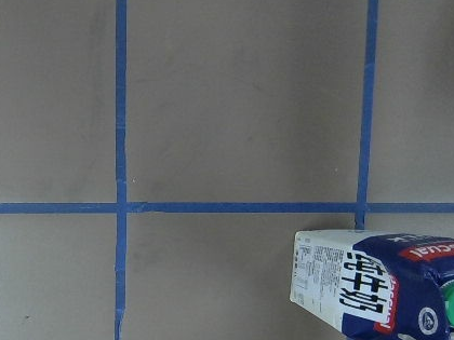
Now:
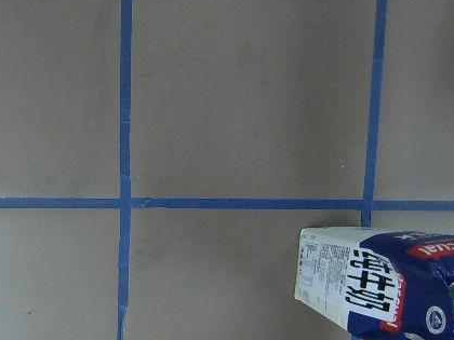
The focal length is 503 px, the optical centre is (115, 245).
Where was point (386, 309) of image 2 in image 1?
[379, 310]
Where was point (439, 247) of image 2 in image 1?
[430, 249]
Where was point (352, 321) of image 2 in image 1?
[347, 322]
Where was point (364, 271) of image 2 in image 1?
[358, 273]
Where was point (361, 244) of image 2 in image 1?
[354, 246]
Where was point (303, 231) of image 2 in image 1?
[297, 234]
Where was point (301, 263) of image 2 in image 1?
[295, 266]
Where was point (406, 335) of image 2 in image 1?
[400, 336]
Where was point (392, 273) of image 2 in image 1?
[385, 275]
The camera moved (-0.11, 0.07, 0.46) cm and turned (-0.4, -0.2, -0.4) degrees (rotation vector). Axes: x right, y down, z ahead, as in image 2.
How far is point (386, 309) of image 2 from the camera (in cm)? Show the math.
In image 1: (379, 310)
Lens distortion: small
With the camera's turn undone = (379, 310) rotated by (0.4, 0.2, 0.4) degrees = (381, 308)
Disparity in x = 381 - 386 = -5 px, too small to triangulate
Estimated depth: about 36.4 cm
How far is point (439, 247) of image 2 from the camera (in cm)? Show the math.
In image 1: (430, 249)
Lens distortion: small
With the camera's turn undone = (430, 249) rotated by (0.4, 0.2, 0.4) degrees = (432, 248)
Disparity in x = 432 - 439 = -7 px, too small to triangulate
Estimated depth: about 33.1 cm
